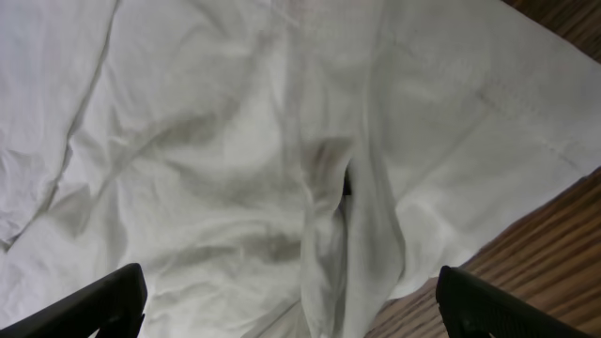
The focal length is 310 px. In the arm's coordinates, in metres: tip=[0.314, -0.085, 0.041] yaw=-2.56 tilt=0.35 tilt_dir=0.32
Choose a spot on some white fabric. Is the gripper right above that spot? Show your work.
White fabric: at (216, 101)
Going straight down, the gripper lands at: (334, 211)
Error right in the image: about -0.060 m
Error up in the image: about 0.045 m
Image right, in the arm's axes = (cos(yaw), sin(yaw)) = (cos(-2.56), sin(-2.56)) = (-0.836, -0.549)
Image up, in the arm's axes = (-sin(yaw), cos(yaw)) = (0.549, -0.836)
Move = error right * image right + error up * image up = -0.060 * (-0.836, -0.549) + 0.045 * (0.549, -0.836) = (0.075, -0.005) m
Target = tip + move = (0.314, -0.085) + (0.075, -0.005) = (0.389, -0.090) m
Length of the move = sqrt(0.075^2 + (-0.005)^2) = 0.075 m
Lined up (within 0.02 m)? 0.075 >= 0.02, so no
